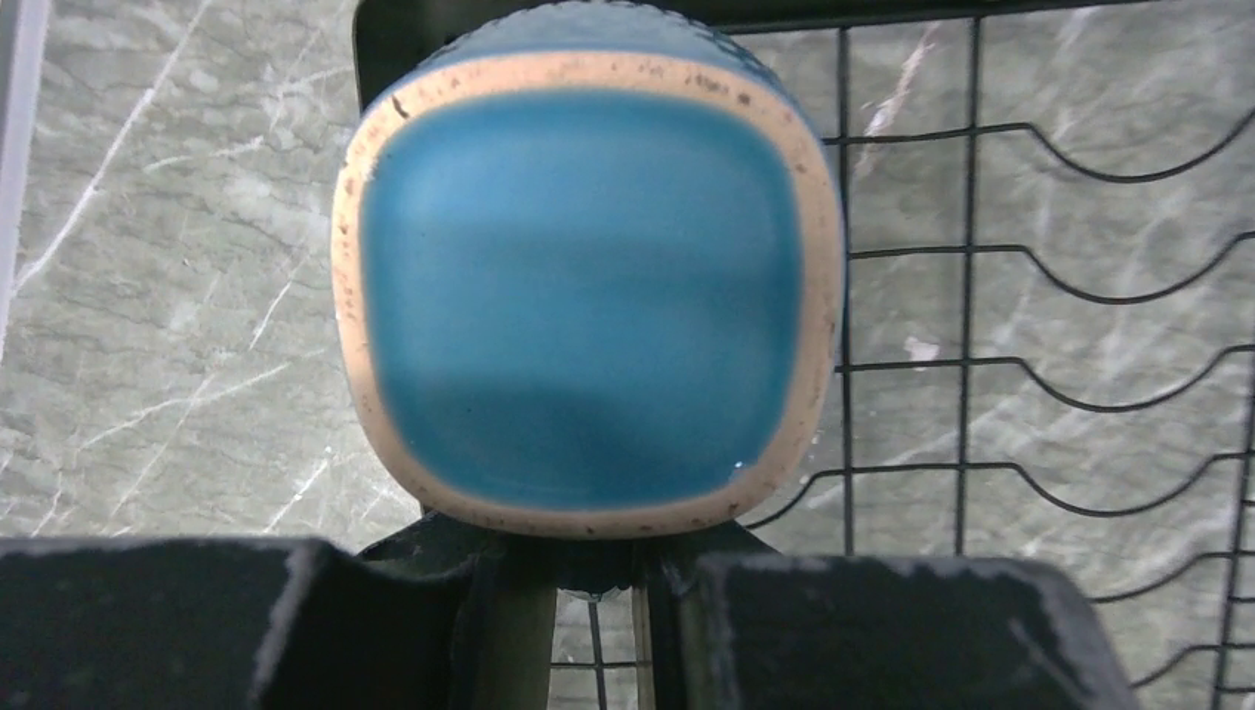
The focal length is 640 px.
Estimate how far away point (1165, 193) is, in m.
0.210
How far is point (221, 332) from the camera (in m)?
0.239
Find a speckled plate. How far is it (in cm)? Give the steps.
Pixel: (589, 252)
Edge pixels: (333, 270), (844, 270)
Size in the image = 844 - 333 = 511 px
Physical size ~ 5.4 cm
Distance from the camera = focal length * physical size / size in the image = 640 * 5.4 / 511 = 6.8 cm
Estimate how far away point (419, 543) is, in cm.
7.4
